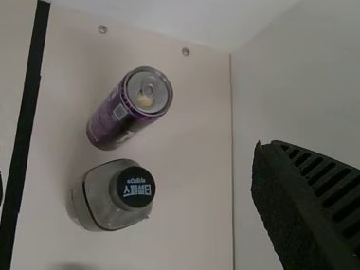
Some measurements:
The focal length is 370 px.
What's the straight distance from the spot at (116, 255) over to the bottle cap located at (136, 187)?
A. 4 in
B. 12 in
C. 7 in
C
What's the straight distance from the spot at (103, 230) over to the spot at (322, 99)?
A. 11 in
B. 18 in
A
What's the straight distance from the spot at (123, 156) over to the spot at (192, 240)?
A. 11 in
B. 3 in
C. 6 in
C
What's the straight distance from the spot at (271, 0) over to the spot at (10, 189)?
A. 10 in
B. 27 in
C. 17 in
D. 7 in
C
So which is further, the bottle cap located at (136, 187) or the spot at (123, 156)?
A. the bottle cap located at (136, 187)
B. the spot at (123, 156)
B
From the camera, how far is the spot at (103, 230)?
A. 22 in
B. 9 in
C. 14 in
C
